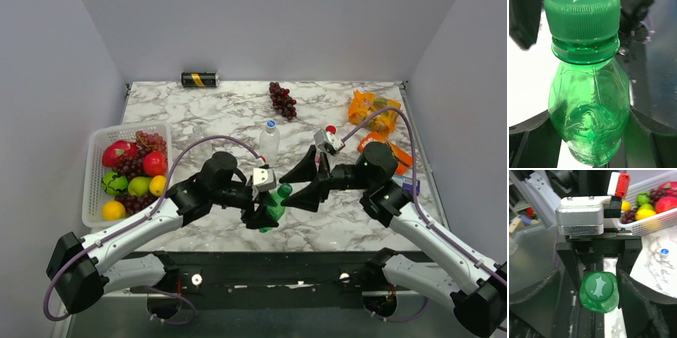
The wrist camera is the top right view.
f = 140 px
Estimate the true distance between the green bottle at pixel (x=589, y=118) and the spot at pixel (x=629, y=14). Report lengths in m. 0.333 m
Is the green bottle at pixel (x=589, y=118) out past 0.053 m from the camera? yes
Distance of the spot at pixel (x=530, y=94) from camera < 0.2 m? no
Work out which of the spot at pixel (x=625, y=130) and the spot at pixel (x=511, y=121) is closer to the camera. the spot at pixel (x=625, y=130)
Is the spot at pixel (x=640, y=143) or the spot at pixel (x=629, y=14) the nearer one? the spot at pixel (x=640, y=143)
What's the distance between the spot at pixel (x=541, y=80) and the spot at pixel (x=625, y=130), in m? 0.270 m
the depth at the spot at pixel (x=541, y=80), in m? 0.335 m
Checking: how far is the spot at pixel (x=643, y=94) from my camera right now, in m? 0.379 m
